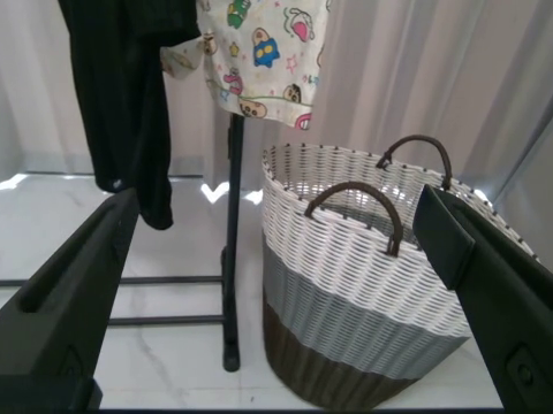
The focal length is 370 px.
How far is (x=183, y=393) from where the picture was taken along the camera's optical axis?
81.7 cm

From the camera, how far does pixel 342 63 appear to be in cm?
130.7

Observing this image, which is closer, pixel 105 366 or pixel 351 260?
pixel 351 260

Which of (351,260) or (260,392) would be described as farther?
(260,392)

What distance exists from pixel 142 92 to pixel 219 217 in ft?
2.72

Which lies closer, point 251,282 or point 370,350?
point 370,350

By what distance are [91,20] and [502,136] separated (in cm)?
157.8

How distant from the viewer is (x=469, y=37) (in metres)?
1.34

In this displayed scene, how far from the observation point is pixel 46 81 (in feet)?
4.20

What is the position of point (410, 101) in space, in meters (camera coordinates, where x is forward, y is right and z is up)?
(1.442, 0.501, 0.398)

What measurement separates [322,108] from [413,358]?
94.8 cm

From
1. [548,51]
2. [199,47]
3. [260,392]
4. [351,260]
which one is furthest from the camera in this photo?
[548,51]

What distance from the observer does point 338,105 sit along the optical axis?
1.40 metres

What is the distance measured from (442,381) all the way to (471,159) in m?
1.05

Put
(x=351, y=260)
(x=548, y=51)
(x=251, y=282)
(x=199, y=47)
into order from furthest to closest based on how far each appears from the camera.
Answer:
1. (x=548, y=51)
2. (x=251, y=282)
3. (x=199, y=47)
4. (x=351, y=260)

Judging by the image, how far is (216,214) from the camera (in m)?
1.40

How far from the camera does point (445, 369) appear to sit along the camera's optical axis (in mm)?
950

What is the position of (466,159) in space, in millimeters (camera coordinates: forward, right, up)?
(1652, 806, 205)

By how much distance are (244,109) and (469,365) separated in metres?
0.84

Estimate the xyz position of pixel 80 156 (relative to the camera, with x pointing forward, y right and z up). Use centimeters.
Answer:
(147.6, -80.7, 20.7)

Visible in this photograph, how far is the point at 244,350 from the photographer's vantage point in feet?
3.04

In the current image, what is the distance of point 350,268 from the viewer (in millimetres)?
623

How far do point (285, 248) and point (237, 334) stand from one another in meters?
0.37
